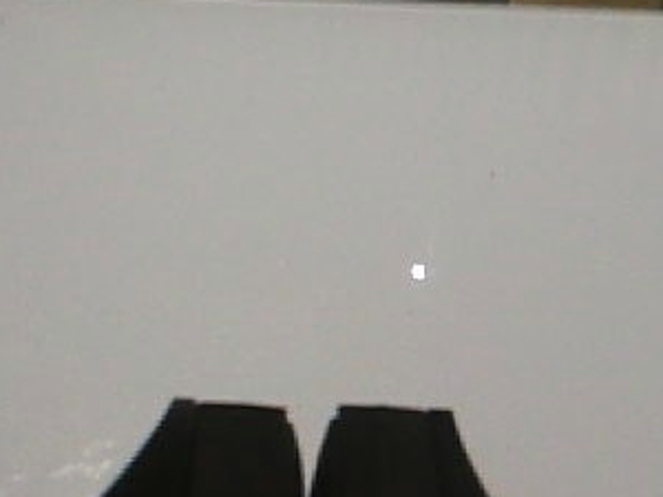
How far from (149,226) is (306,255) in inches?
3.53

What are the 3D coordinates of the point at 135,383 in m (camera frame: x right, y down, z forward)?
(-0.089, 0.062, 0.495)

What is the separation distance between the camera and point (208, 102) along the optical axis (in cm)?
71.7

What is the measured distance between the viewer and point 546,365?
1.706 ft

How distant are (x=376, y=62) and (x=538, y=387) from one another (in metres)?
0.341

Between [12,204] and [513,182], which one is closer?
[12,204]

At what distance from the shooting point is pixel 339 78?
0.755 m

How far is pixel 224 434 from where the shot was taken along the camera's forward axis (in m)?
0.109

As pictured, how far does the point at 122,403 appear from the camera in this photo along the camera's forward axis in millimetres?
485

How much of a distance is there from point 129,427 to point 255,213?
7.00 inches

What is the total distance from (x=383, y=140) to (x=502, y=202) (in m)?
0.094

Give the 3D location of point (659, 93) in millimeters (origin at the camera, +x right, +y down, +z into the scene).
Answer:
(228, -108, 759)

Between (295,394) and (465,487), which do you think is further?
(295,394)

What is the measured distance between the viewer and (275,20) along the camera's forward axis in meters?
0.826

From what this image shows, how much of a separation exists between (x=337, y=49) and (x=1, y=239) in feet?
1.026

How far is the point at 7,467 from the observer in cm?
44.9

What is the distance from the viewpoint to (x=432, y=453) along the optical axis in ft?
0.351

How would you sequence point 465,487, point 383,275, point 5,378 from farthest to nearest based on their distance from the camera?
point 383,275 > point 5,378 > point 465,487

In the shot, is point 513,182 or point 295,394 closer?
point 295,394

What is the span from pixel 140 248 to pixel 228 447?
0.483 m

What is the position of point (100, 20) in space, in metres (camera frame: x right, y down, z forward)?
(-0.173, -0.171, 0.810)

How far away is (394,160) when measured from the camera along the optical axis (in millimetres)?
671

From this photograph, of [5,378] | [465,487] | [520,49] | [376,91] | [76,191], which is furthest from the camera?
[520,49]
